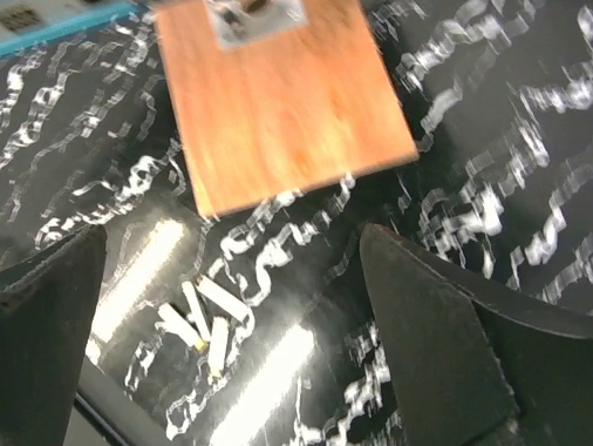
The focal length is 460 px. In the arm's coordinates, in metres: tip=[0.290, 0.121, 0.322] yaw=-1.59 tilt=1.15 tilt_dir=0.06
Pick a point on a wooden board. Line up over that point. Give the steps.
Wooden board: pixel (292, 110)
Going straight down, the gripper lands at: (296, 282)
Offset right in the image ≈ 0.004 m
Offset up in the image ≈ 0.171 m
Image right, in the arm's axes = (cos(yaw), sin(yaw)) = (cos(-1.59), sin(-1.59)) = (-0.019, -1.000)
Image up, in the arm's axes = (-sin(yaw), cos(yaw)) = (1.000, -0.019)
Move = offset right × image right + offset up × image up = 0.004 × (-0.019, -1.000) + 0.171 × (1.000, -0.019) = (0.171, -0.007) m
Target = tip + move = (0.290, 0.121) + (0.171, -0.007) = (0.461, 0.114) m
Distance to move = √(0.171² + (-0.007)²) = 0.171 m
Already lined up (within 0.02 m)? 0.171 ≥ 0.02, so no
